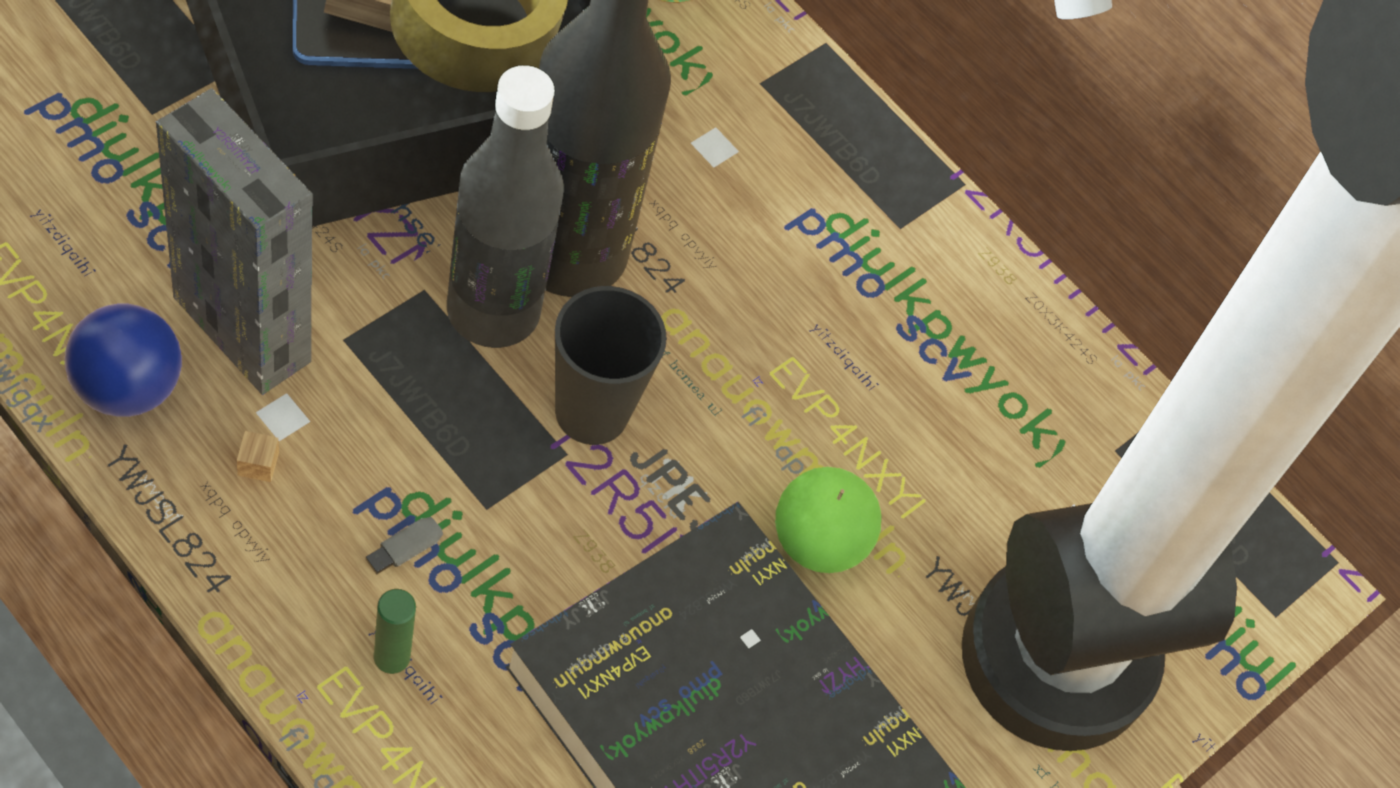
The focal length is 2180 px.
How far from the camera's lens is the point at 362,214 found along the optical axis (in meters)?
1.397

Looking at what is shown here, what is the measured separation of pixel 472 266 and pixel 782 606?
10.70 inches

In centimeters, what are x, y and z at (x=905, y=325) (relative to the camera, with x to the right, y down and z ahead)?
(13.4, -4.5, 142.3)

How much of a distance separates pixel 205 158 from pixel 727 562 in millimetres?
377

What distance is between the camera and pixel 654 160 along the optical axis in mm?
1454

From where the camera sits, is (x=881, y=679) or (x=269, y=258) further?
(x=881, y=679)

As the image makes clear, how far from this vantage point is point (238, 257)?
1211 millimetres

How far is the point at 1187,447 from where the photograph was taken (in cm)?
104.8

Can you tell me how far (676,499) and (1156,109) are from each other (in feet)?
2.049

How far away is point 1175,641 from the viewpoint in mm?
1198

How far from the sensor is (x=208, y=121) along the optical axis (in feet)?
3.903

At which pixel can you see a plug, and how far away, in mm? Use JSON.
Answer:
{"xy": [405, 545], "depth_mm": 1282}

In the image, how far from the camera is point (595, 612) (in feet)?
4.108

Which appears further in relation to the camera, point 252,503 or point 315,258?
point 315,258

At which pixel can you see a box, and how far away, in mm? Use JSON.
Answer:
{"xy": [237, 239], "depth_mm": 1195}

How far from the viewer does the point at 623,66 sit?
1.209 meters

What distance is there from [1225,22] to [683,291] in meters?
0.504

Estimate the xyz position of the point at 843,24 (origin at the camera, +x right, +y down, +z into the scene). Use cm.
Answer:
(13.2, -34.1, 201.2)
